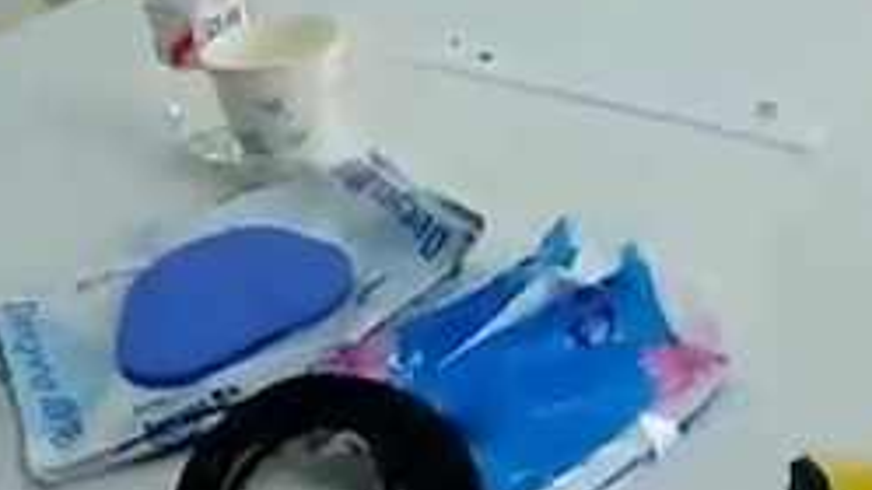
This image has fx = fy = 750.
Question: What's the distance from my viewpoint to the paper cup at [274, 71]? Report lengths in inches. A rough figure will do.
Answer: Estimated at 15 inches.

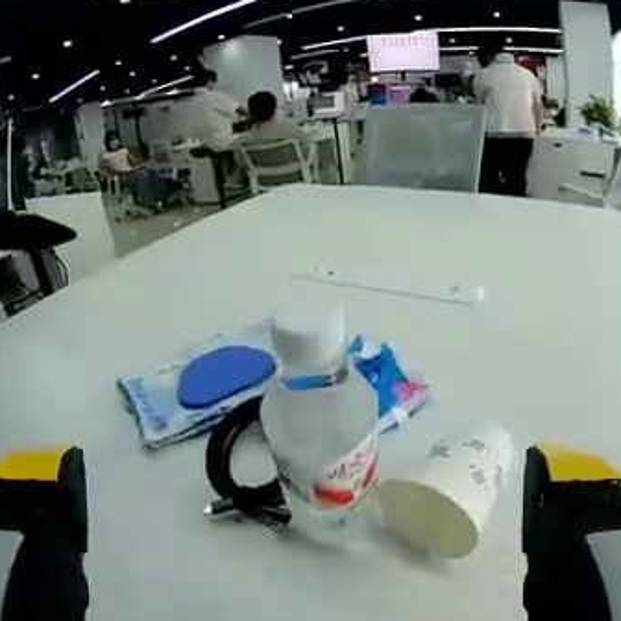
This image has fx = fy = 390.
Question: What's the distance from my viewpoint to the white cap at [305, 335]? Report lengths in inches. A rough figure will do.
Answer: Estimated at 6 inches.

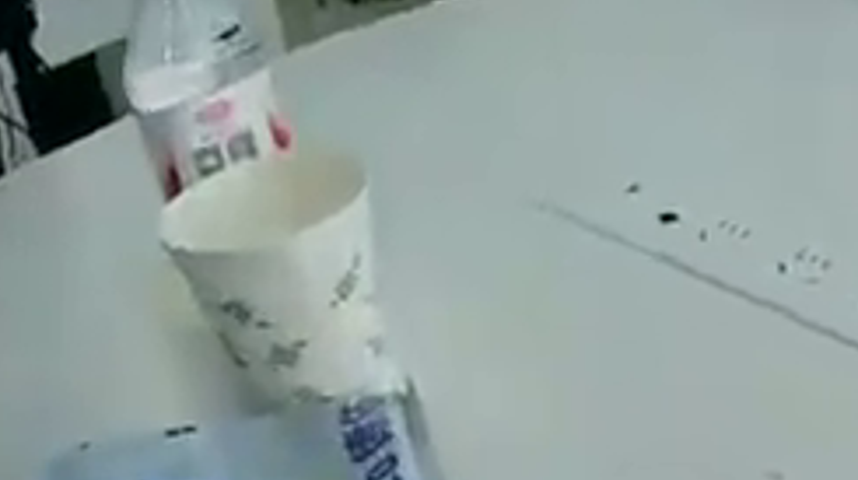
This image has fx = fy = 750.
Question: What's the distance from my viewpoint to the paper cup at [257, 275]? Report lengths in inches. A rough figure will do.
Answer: Estimated at 9 inches.

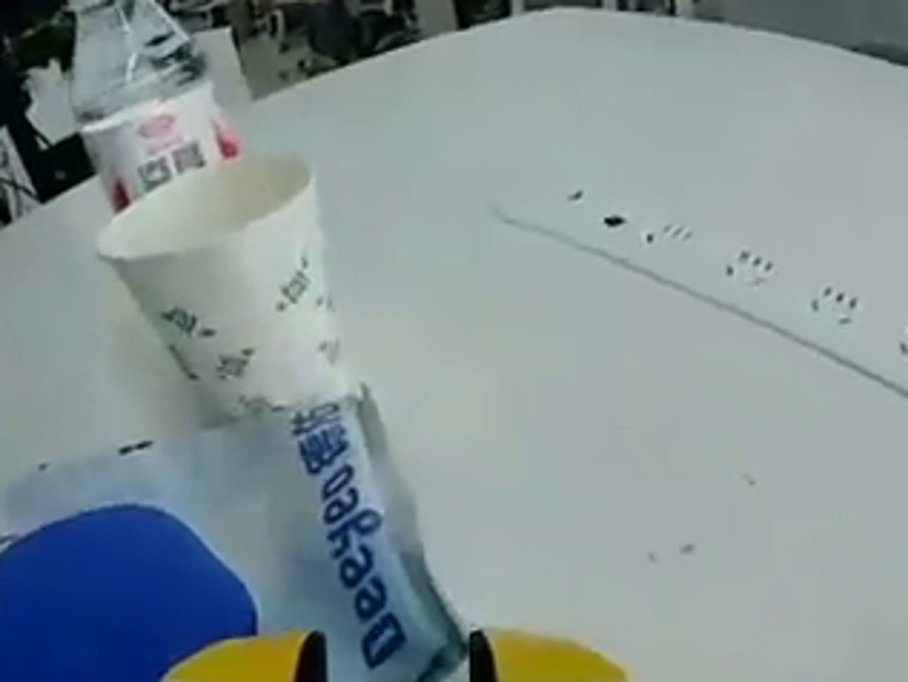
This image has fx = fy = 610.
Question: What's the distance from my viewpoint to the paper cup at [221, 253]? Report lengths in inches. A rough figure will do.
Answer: Estimated at 7 inches.

